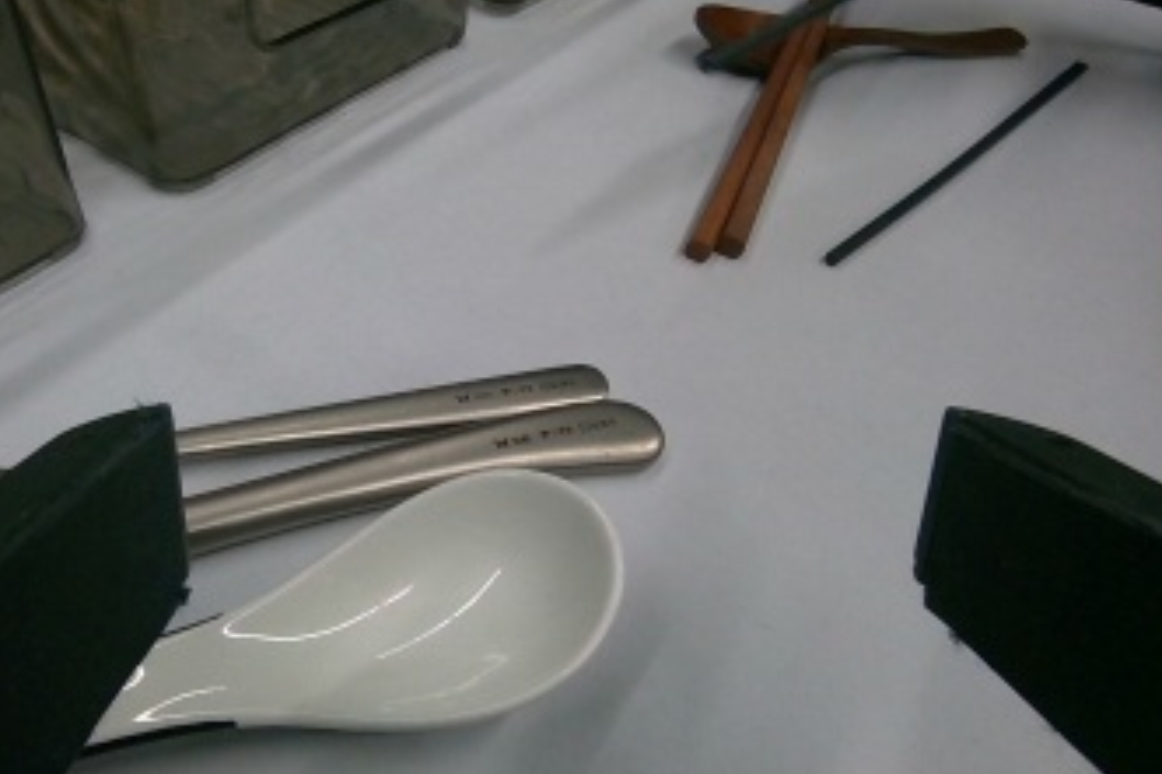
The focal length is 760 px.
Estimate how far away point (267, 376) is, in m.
0.178
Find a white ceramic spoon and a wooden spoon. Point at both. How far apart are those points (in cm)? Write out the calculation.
White ceramic spoon: at (435, 625), depth ≈ 13.2 cm
Wooden spoon: at (726, 22), depth ≈ 30.3 cm
Difference in the image plane ≈ 21.4 cm
Depth difference = 30.3 − 13.2 = 17.1 cm
Total distance = √(difference in the image plane² + depth difference²) = √(21.4² + 17.1²) = 27.4 cm
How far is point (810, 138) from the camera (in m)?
0.283
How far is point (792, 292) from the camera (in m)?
0.222
